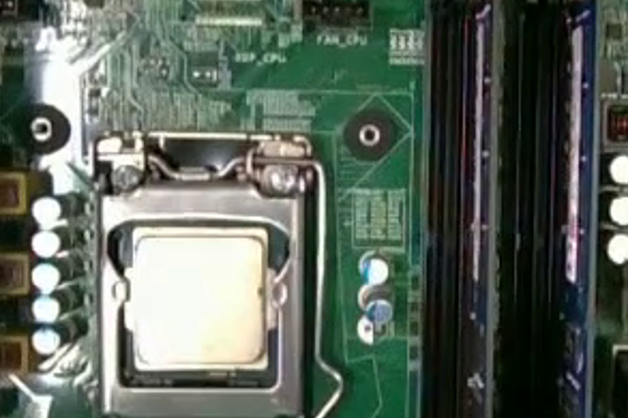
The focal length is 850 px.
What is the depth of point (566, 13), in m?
0.184
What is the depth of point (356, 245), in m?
0.200
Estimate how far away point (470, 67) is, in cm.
19.5
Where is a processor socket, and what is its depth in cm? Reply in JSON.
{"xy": [196, 301], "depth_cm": 19.3}
